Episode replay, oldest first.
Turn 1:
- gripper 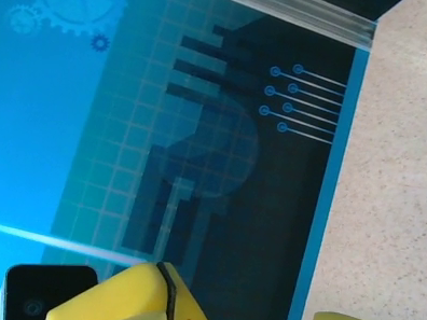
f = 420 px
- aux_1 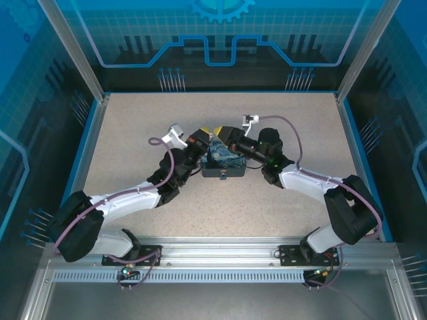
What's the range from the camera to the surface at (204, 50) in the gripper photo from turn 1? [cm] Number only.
73.3
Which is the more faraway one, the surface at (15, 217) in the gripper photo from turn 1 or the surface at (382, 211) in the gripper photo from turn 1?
surface at (15, 217) in the gripper photo from turn 1
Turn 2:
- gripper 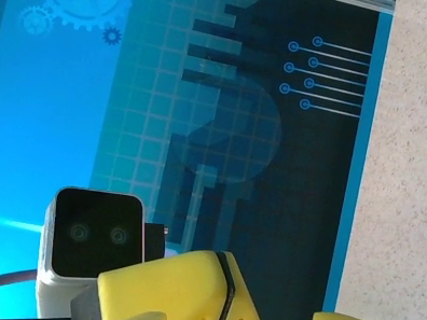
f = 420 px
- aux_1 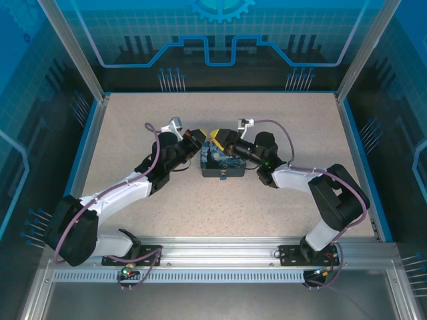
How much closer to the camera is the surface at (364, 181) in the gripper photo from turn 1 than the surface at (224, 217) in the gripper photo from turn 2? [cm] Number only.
11.1
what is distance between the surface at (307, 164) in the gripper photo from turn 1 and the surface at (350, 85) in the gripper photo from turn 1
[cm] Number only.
16.5
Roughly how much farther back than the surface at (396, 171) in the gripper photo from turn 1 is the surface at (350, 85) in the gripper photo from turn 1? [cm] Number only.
25.5
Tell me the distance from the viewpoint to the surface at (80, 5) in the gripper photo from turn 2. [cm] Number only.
70.3
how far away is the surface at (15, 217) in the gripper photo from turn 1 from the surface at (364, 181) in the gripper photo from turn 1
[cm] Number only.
52.4
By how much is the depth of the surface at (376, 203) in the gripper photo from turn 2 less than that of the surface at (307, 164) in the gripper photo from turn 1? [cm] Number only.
19.2
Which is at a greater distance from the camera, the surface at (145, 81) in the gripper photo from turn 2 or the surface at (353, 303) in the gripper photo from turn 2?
surface at (145, 81) in the gripper photo from turn 2
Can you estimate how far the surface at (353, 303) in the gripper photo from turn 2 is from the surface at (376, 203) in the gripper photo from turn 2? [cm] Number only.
13.7
